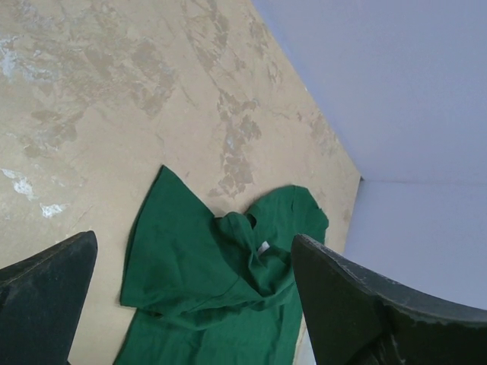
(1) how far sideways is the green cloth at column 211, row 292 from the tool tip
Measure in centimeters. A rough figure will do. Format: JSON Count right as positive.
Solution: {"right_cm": 1}
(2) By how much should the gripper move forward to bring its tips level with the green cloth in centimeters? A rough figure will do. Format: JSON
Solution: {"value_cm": 10}
